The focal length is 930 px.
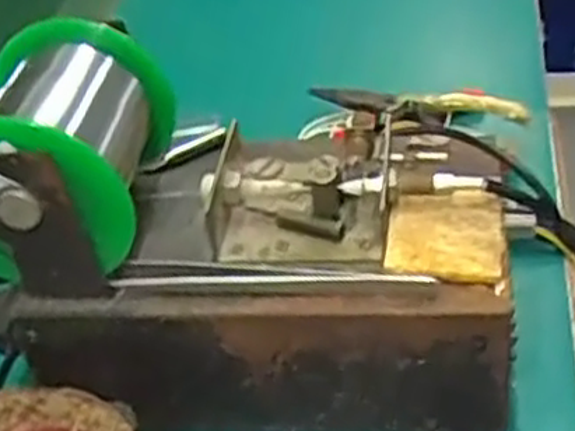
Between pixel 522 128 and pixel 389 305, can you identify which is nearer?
pixel 389 305

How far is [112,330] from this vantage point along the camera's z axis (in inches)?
13.30

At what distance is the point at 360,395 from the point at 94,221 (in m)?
0.114

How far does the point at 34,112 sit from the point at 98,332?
9.6 cm

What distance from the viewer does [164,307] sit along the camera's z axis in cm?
33.5

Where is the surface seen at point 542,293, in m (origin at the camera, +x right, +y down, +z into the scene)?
(0.116, 0.035, 0.418)

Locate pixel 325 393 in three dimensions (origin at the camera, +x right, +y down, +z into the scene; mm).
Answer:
(14, 66, 345)

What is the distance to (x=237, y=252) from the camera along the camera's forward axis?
13.86 inches

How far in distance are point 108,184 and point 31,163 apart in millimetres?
25

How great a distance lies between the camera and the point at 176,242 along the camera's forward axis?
37.4 centimetres

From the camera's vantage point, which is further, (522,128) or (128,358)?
(522,128)

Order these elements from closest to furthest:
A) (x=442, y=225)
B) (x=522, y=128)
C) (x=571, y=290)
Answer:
1. (x=442, y=225)
2. (x=571, y=290)
3. (x=522, y=128)

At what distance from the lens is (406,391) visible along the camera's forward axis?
340mm

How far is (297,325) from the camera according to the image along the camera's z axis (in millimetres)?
327

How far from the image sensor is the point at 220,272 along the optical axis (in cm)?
33.7

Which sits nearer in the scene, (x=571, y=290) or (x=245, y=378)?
(x=245, y=378)

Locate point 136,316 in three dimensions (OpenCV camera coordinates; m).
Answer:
(-0.053, 0.036, 0.334)

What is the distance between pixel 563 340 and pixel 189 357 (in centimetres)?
17.3

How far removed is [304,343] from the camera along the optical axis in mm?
331

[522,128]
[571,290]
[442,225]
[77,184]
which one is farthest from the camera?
[522,128]

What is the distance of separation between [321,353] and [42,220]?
4.15 inches

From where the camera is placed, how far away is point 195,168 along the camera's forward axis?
0.400 m

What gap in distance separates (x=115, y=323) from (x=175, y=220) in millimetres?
55
